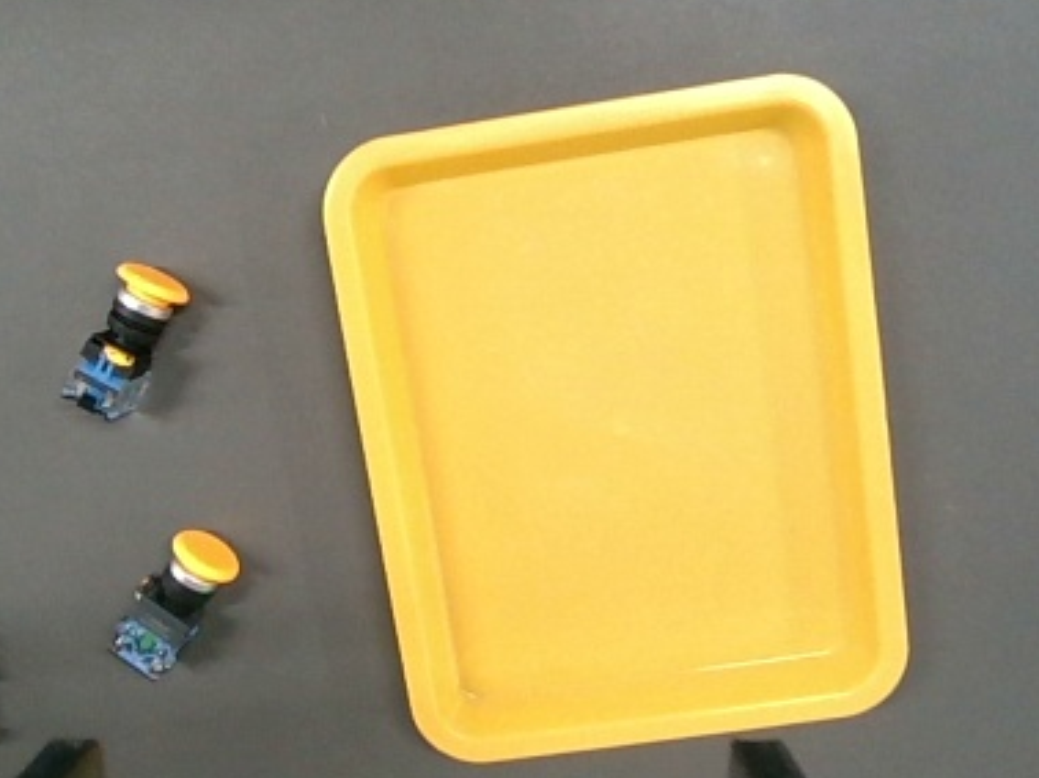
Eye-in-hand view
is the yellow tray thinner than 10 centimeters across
no
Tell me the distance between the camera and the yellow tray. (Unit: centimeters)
approximately 56.7 centimeters
